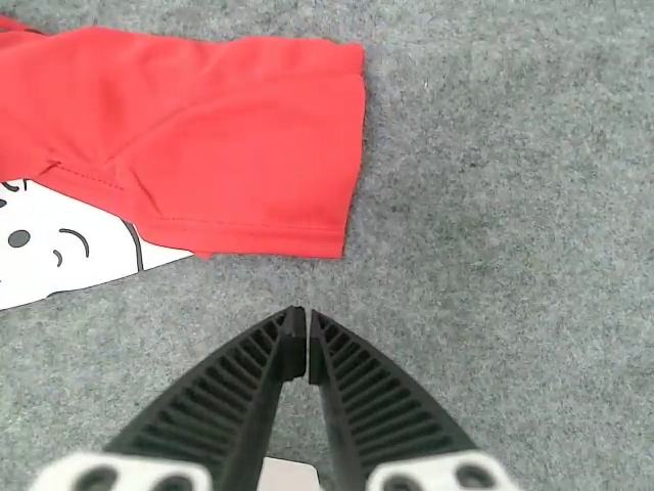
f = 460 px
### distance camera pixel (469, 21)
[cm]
about 28.1 cm

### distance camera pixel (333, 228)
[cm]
about 25.0 cm

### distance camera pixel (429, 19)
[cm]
about 27.9 cm

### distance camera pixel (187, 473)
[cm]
about 7.1 cm

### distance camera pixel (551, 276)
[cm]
about 26.5 cm

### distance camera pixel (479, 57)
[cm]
about 27.8 cm

